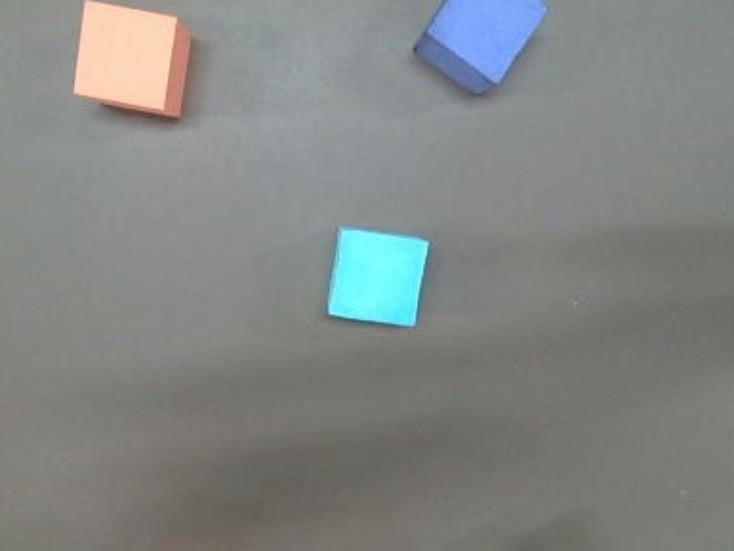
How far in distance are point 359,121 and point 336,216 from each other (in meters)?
0.07

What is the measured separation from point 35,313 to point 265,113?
233 millimetres

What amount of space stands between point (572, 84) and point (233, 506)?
0.42 meters

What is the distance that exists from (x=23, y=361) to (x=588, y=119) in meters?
0.47

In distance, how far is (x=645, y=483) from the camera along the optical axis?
607 mm

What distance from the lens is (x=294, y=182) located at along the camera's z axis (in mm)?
557

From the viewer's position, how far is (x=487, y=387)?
1.927 feet

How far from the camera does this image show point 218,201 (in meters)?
0.55

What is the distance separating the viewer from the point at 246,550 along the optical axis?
58.6 cm

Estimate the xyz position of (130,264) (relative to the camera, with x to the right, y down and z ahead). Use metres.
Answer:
(-0.180, -0.009, 0.553)

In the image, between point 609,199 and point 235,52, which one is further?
point 609,199

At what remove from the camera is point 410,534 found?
0.60 metres

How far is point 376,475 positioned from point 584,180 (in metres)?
0.28

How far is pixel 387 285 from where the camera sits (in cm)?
51.1

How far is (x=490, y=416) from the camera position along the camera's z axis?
59.0 centimetres

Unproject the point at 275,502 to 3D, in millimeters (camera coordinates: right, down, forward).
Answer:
(-74, 184, 583)

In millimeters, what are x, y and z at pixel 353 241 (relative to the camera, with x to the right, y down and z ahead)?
(-10, -23, 507)

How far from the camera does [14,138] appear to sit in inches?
21.11

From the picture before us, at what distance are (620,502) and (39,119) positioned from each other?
546 mm
